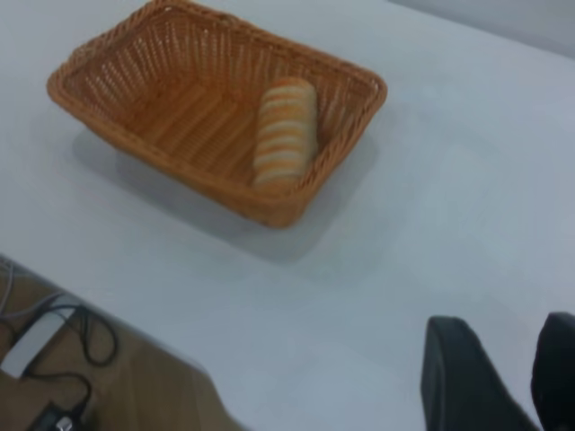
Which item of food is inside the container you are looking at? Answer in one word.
Bread

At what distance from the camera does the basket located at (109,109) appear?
23.0 inches

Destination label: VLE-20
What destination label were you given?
The destination label is VLE-20.

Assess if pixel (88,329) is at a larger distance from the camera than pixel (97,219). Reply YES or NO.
YES

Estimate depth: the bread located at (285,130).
21.0 inches

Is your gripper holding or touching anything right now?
No, my gripper isn't holding or touching anything.

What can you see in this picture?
A brown basket with a long bread roll inside sits on a white table, with black gripper fingers at the lower right and some cables and a power strip on the floor below.

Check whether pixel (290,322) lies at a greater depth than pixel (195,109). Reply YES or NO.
NO

